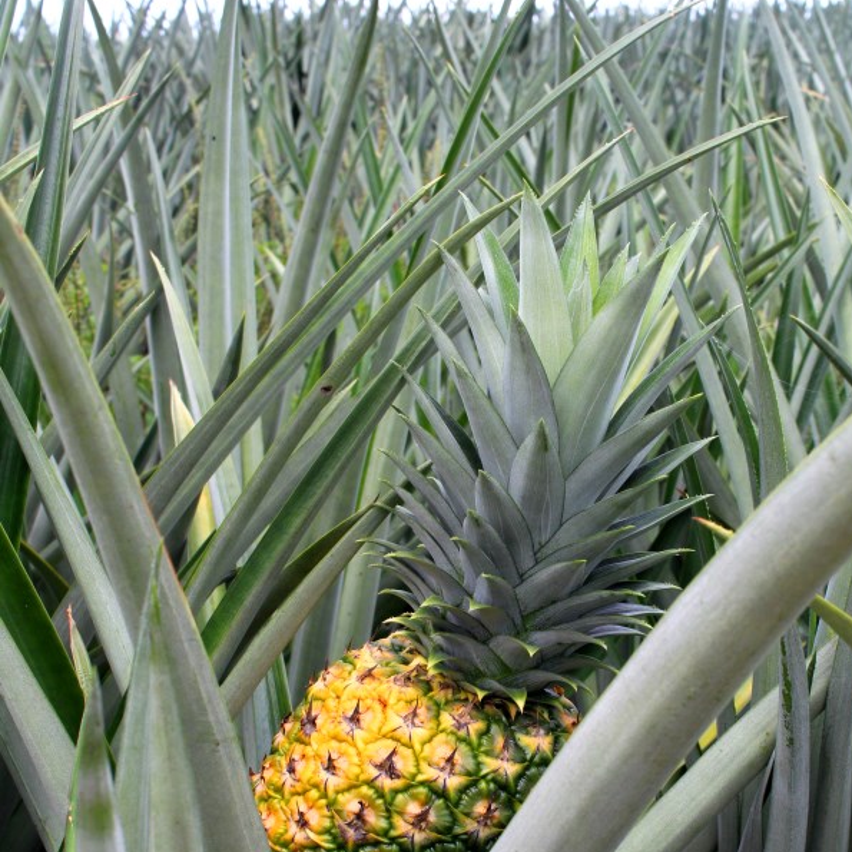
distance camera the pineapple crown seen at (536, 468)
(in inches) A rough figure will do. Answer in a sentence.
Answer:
In camera coordinates, the pineapple crown seen at (536, 468) has a depth of 22 in.
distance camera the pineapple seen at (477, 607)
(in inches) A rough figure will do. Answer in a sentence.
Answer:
In camera coordinates, the pineapple seen at (477, 607) has a depth of 22 in.
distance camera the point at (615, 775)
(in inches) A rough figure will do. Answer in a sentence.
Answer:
In camera coordinates, the point at (615, 775) has a depth of 15 in.
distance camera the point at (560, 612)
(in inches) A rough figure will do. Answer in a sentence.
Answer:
In camera coordinates, the point at (560, 612) has a depth of 23 in.
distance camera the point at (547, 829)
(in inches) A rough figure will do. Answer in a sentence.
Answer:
In camera coordinates, the point at (547, 829) has a depth of 15 in.
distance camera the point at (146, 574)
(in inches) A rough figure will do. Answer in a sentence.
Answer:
In camera coordinates, the point at (146, 574) has a depth of 16 in.
